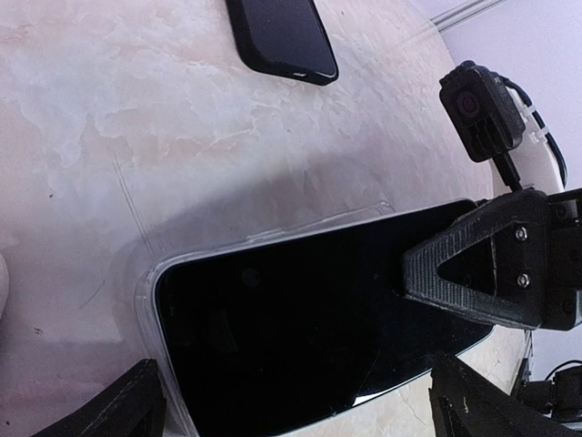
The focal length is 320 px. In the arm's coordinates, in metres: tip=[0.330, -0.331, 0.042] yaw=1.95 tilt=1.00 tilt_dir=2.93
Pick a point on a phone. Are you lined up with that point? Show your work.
Phone: pixel (282, 40)
Spot straight below the gripper: (281, 375)
Offset right in the image ≈ 0.011 m
Offset up in the image ≈ 0.171 m
Image right, in the arm's axes = (cos(yaw), sin(yaw)) = (cos(1.95), sin(1.95)) = (-0.370, 0.929)
Image up, in the arm's axes = (-sin(yaw), cos(yaw)) = (-0.929, -0.370)
Move = offset right × image right + offset up × image up = 0.011 × (-0.370, 0.929) + 0.171 × (-0.929, -0.370) = (-0.163, -0.053) m
Goal = tip + move = (0.330, -0.331) + (-0.163, -0.053) = (0.167, -0.384) m
Length of the move = √((-0.163)² + (-0.053)²) = 0.171 m
Lined up (within 0.02 m)? 0.171 ≥ 0.02, so no
